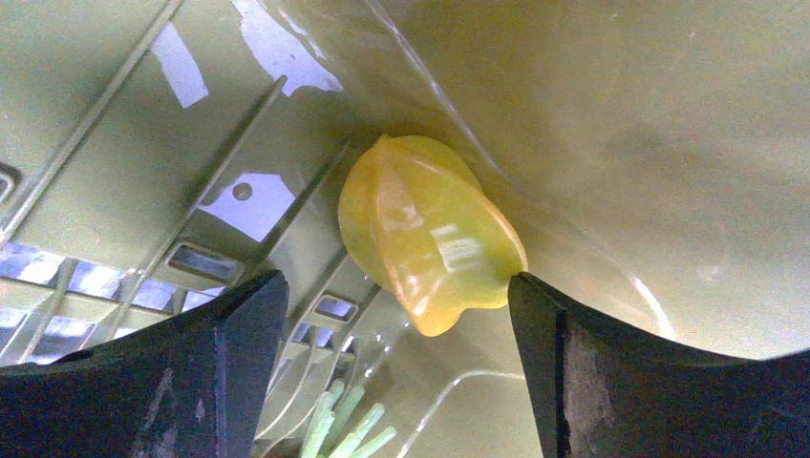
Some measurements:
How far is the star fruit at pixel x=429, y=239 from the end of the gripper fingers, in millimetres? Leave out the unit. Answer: 30
